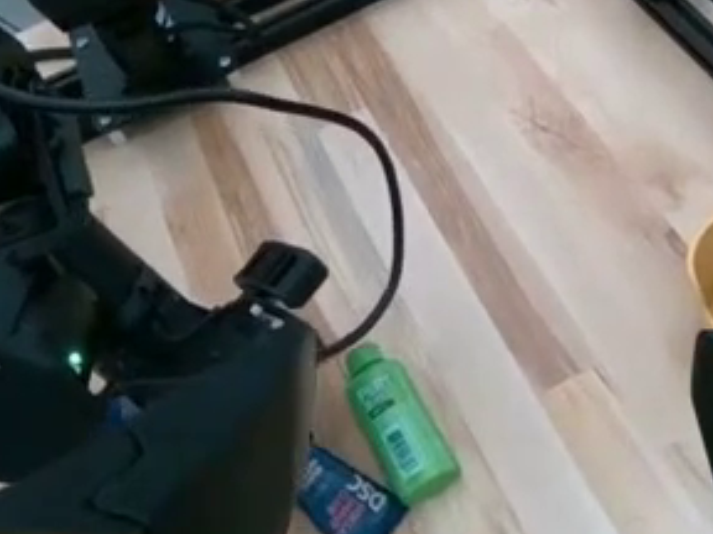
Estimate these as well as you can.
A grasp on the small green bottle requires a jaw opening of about 4 cm.
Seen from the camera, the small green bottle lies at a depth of 46 cm.
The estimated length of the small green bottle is 10 cm.
